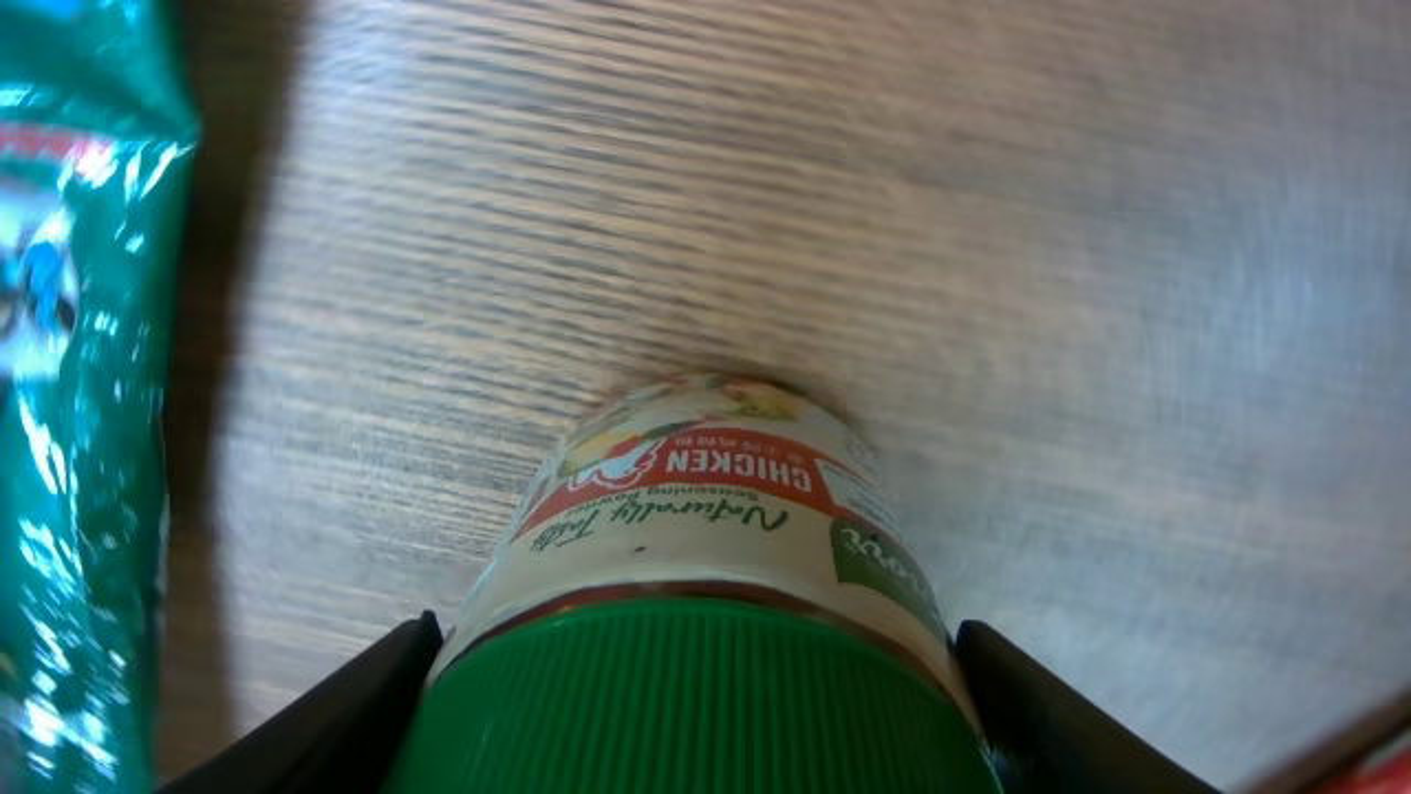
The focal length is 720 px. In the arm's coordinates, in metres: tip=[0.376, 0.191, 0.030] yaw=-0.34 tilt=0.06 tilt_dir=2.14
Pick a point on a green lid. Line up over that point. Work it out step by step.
Green lid: pixel (649, 693)
Going straight down, the gripper lands at: (710, 493)
Gap right in the picture ≈ -0.002 m
Gap up in the picture ≈ 0.024 m, ignoring height (the point only appears below the landing spot because of the viewpoint)
Picture right, in the arm's axes = (cos(yaw), sin(yaw)) = (cos(-0.34), sin(-0.34)) = (0.943, -0.333)
Picture up, in the arm's axes = (-sin(yaw), cos(yaw)) = (0.333, 0.943)
Move = gap right · picture right + gap up · picture up = -0.002 · (0.943, -0.333) + 0.024 · (0.333, 0.943) = (0.006, 0.023) m
Goal = tip + move = (0.376, 0.191) + (0.006, 0.023) = (0.382, 0.214) m
Distance to move = √(0.006² + 0.023²) = 0.024 m
Already lined up (within 0.02 m)? 0.024 ≥ 0.02, so no
